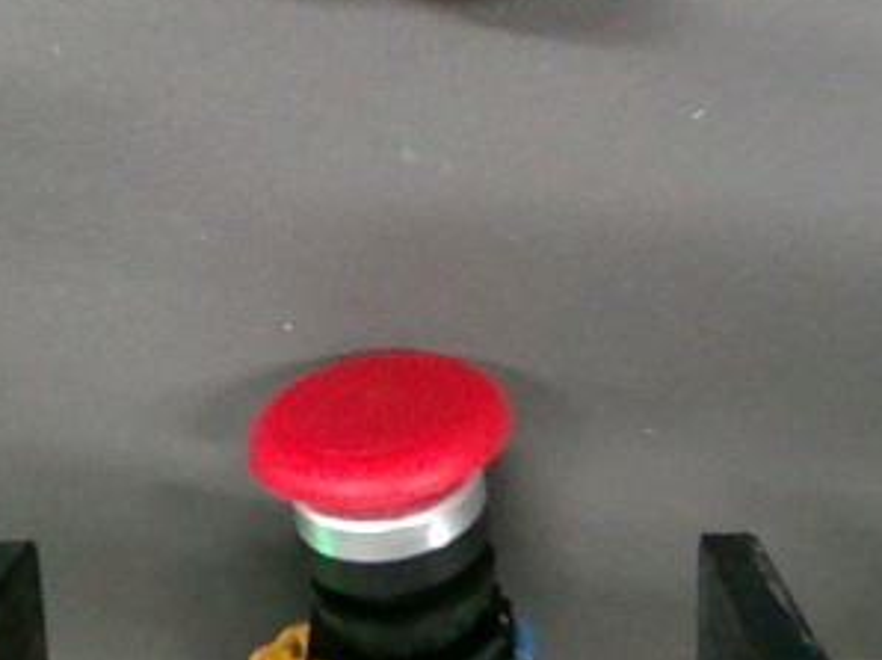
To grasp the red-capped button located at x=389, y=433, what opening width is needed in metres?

0.038 m

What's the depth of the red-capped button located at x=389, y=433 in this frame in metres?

0.166 m

